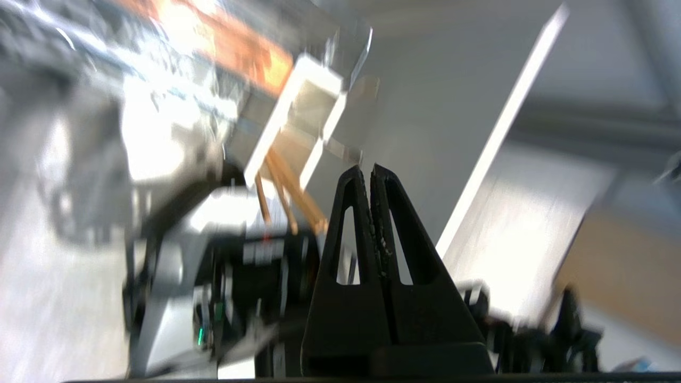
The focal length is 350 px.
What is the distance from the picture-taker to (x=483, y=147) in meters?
0.278

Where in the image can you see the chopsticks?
(297, 189)
